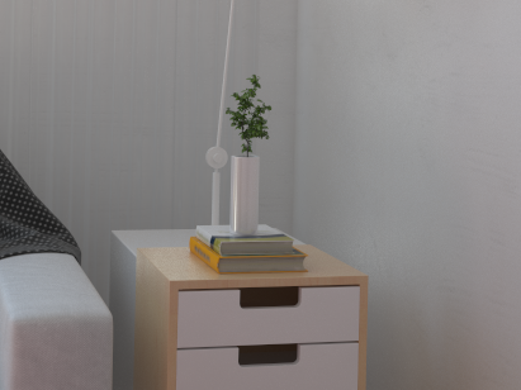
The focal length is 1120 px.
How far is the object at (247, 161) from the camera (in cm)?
201.6
